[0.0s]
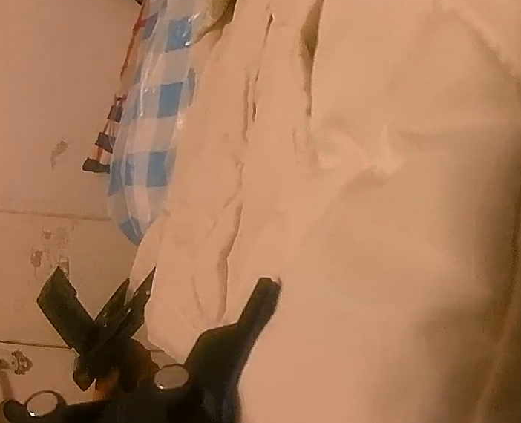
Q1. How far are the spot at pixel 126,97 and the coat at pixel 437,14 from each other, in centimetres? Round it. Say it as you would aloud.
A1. Ninety centimetres

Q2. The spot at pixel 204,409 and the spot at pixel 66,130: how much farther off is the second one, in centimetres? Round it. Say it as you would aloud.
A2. Eighty-eight centimetres

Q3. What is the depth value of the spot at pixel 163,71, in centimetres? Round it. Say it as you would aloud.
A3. Seventy-five centimetres

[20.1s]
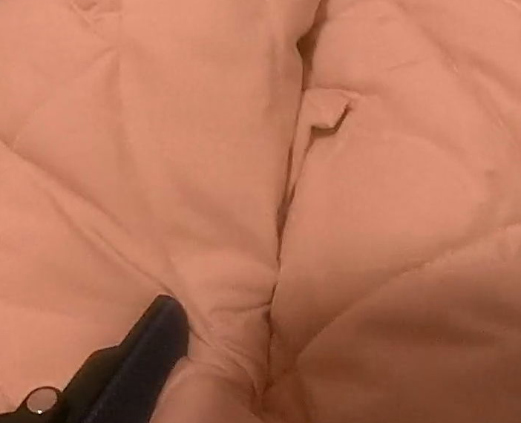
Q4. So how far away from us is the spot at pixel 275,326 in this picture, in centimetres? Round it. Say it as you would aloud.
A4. Twelve centimetres

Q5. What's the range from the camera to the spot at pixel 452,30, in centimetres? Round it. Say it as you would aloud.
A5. Twelve centimetres

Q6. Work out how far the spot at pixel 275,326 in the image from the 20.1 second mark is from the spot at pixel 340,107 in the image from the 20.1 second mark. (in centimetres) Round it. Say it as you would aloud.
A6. Six centimetres

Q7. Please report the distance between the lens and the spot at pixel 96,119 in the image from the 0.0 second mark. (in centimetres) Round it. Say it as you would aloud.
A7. Ninety-eight centimetres

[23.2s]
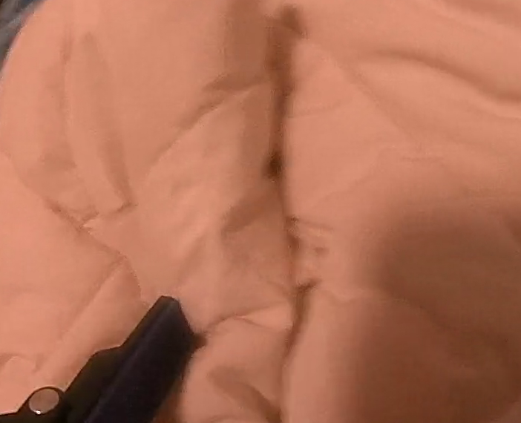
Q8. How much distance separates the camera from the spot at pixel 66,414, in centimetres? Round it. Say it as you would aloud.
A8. Eight centimetres

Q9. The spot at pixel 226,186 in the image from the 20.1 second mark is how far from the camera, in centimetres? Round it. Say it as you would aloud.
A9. Twelve centimetres

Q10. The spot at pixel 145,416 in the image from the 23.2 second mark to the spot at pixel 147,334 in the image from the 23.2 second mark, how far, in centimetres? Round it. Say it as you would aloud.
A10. Two centimetres

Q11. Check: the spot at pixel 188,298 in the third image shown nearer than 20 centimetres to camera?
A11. Yes

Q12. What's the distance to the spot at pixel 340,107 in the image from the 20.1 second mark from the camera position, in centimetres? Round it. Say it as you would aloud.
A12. Thirteen centimetres

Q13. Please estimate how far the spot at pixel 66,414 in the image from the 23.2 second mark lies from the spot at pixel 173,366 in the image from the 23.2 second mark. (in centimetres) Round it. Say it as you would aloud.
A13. Three centimetres

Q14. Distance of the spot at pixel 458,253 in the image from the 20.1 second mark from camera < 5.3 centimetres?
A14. No

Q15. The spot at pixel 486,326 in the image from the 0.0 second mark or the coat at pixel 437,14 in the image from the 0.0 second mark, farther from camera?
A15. The coat at pixel 437,14 in the image from the 0.0 second mark

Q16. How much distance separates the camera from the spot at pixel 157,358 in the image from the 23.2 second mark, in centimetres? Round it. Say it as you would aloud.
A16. Ten centimetres

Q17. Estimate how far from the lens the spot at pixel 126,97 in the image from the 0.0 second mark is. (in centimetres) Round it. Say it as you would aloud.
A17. Ninety centimetres

